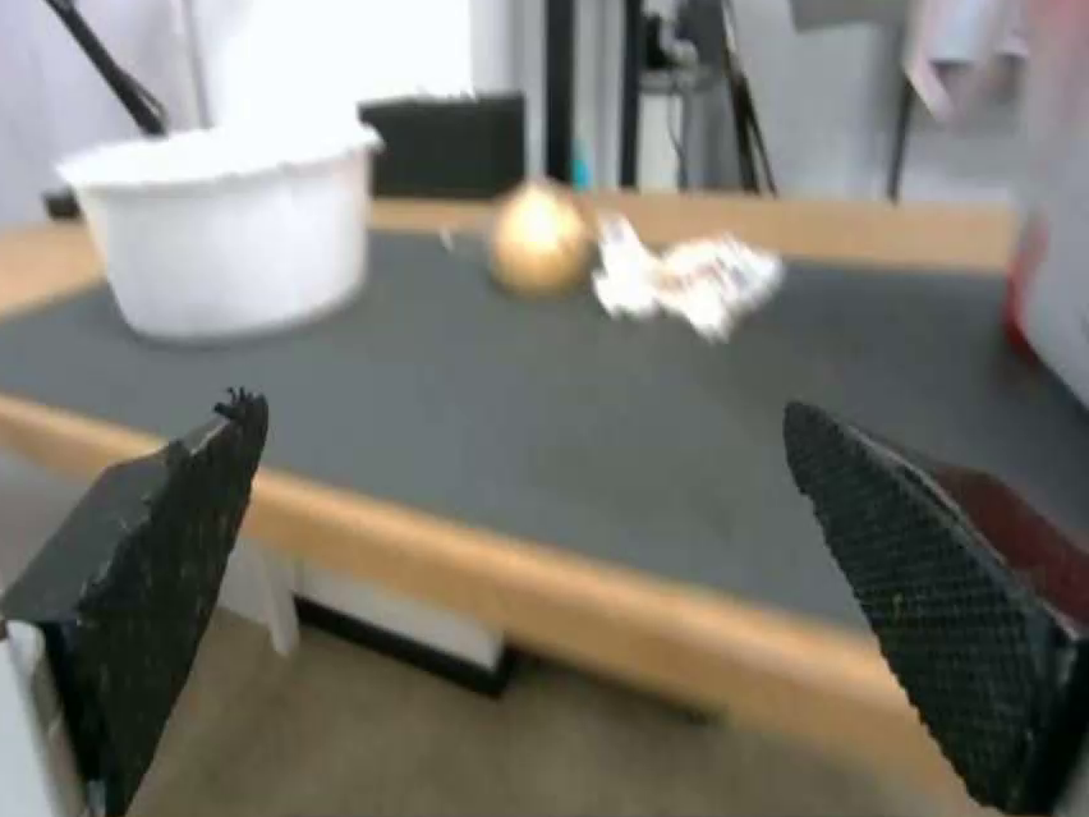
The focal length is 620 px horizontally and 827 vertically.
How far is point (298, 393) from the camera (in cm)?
38.2
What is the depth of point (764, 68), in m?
2.663
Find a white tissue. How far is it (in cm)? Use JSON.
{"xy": [712, 283], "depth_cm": 45.2}
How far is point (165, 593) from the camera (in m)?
0.091
